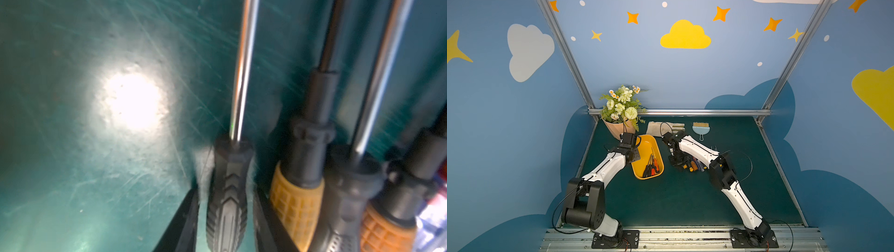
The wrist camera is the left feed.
What move in the plane at right angles to the fingers makes the tool tip face the black-handled screwdriver at (227, 184) head-on? A rough figure will do.
Answer:
Right: 0 inches, then up: 1 inch.
